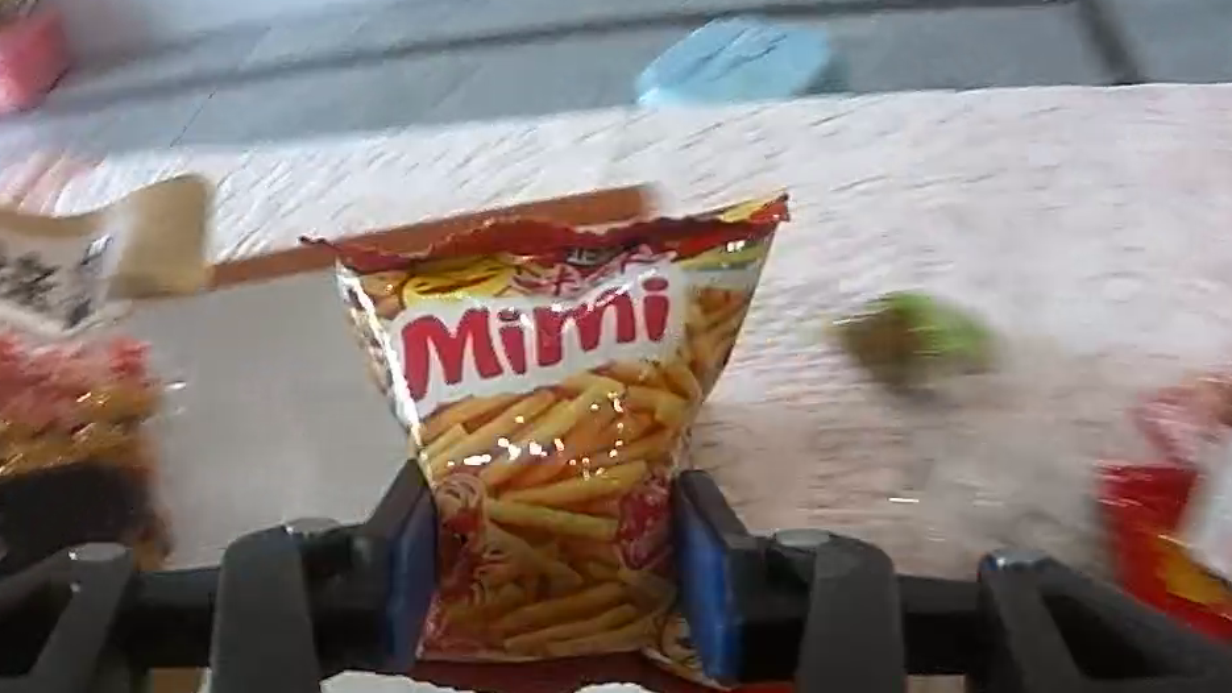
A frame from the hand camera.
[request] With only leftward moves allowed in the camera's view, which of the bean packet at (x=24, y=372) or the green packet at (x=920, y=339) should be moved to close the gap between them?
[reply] the green packet
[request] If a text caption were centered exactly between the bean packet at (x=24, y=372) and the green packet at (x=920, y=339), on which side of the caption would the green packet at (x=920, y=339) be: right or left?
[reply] right
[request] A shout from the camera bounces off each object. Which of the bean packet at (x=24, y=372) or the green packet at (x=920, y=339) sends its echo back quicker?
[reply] the bean packet
